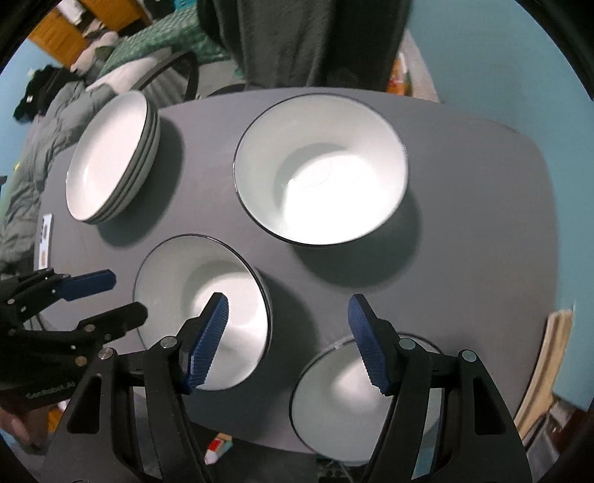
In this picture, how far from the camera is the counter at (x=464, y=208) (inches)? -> 6.1 inches.
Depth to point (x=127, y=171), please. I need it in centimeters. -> 16.3 centimeters.
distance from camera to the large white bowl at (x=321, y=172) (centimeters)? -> 17.4 centimeters.
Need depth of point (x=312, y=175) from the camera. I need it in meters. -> 0.175 meters.
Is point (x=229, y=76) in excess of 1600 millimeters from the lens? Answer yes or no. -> No.
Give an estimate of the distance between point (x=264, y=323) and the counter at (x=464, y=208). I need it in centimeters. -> 19.5 centimeters.
